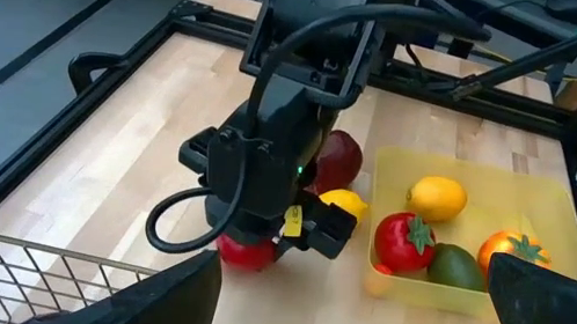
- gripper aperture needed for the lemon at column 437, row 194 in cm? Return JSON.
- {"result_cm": 7}
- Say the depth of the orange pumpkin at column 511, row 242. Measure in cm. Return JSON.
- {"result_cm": 42}
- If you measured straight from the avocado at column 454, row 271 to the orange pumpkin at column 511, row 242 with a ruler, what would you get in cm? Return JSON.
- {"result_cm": 8}
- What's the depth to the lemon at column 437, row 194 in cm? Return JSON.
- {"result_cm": 46}
